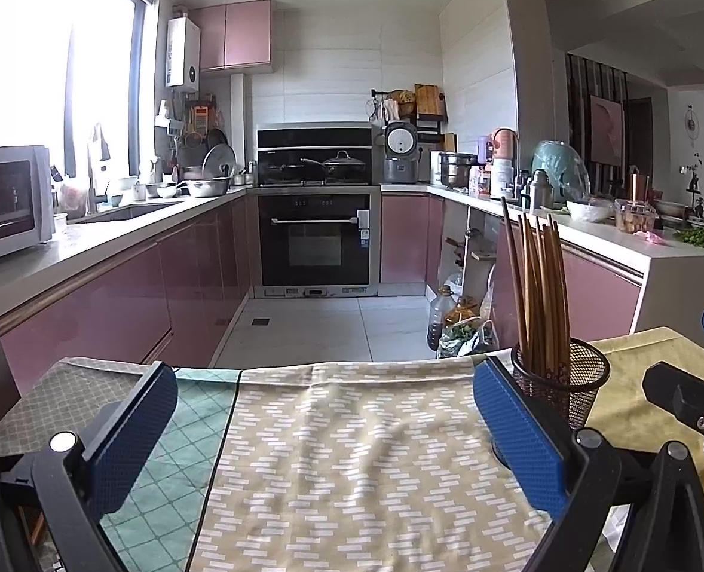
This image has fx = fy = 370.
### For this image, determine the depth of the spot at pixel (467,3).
~192.4 cm

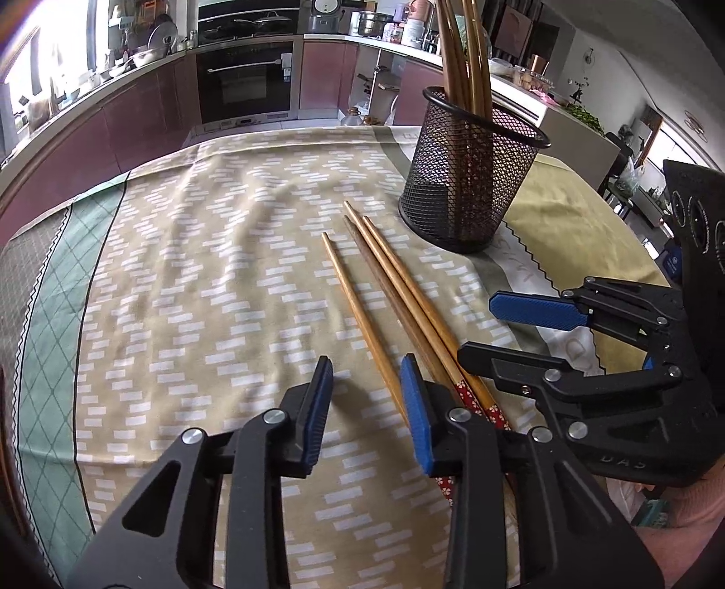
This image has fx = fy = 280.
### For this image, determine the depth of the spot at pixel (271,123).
~193.6 cm

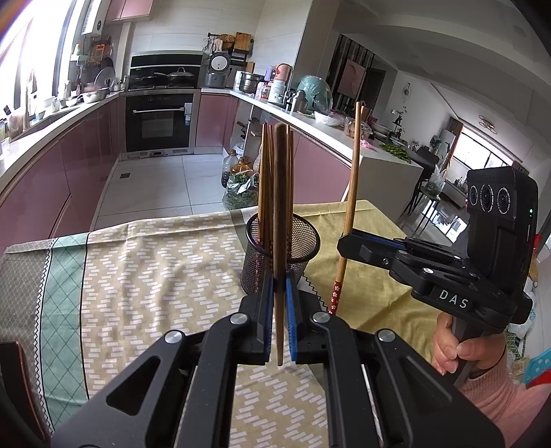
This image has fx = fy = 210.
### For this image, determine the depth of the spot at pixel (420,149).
~242.5 cm

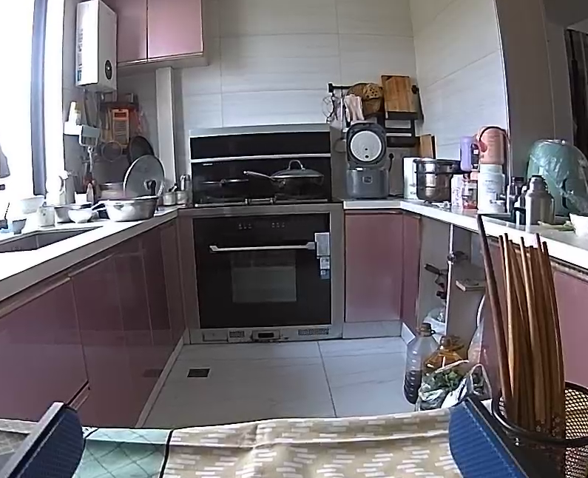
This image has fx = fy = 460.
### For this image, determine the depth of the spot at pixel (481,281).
~175.4 cm

